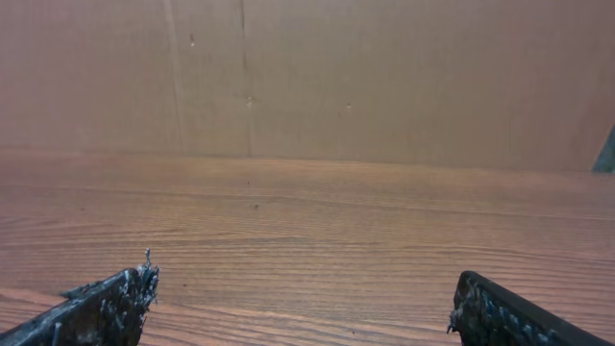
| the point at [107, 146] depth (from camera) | 68 cm |
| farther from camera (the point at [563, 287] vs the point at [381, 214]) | the point at [381, 214] |
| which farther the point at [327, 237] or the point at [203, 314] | the point at [327, 237] |
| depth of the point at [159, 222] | 44 cm |
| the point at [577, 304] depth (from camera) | 31 cm |
